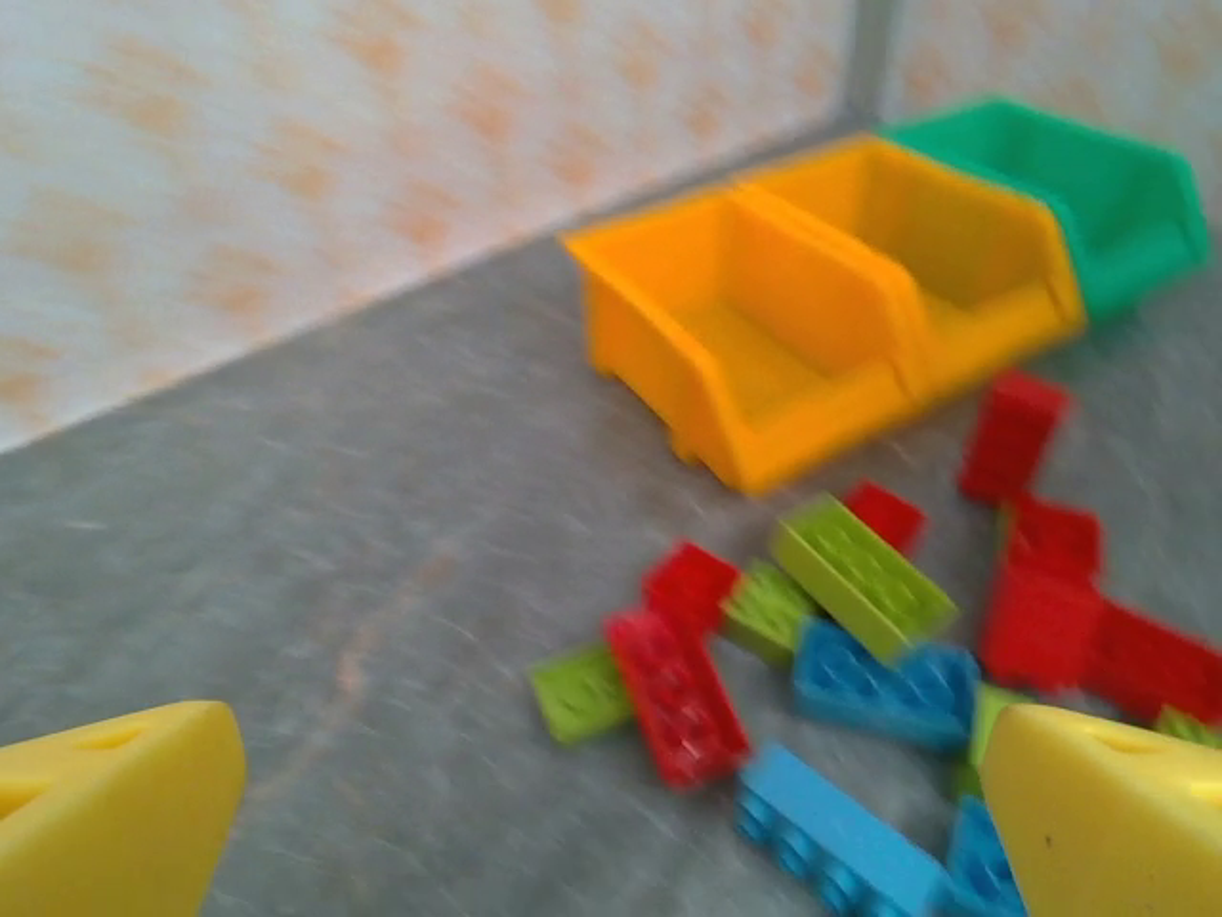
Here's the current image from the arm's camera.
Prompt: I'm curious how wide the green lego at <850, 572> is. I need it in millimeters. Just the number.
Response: 37

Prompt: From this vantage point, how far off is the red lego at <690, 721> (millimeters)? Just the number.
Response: 275

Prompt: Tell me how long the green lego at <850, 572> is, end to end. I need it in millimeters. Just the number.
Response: 68

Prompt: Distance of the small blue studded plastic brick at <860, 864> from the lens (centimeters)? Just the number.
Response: 23.0

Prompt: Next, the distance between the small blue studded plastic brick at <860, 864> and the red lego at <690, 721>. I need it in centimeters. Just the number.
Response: 7.1

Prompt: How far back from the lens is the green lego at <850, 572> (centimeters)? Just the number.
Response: 29.3

